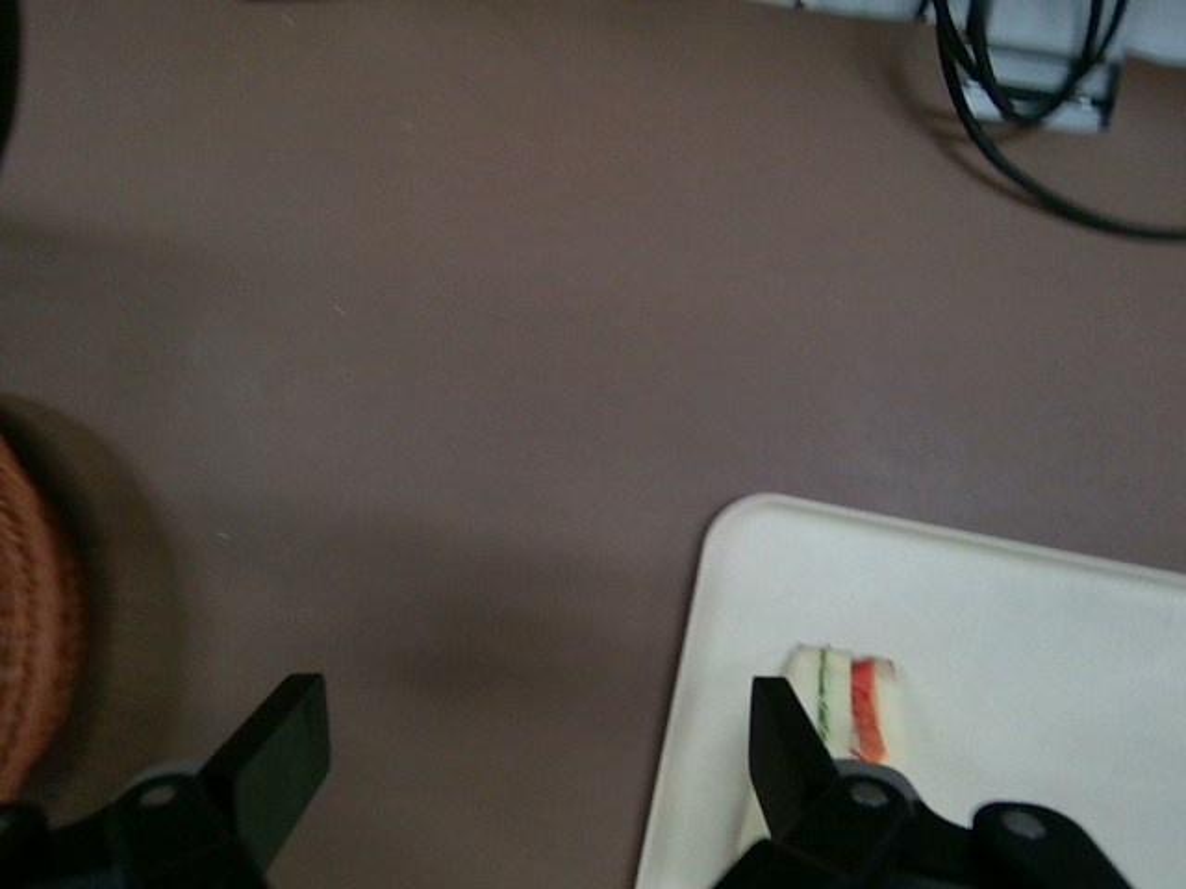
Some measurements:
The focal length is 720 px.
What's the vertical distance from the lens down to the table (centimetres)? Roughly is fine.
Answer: Around 38cm.
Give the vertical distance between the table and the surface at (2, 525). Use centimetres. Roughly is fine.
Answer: Around 6cm.
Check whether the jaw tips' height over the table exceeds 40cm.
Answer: No.
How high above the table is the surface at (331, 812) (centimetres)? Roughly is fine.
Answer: Around 0cm.
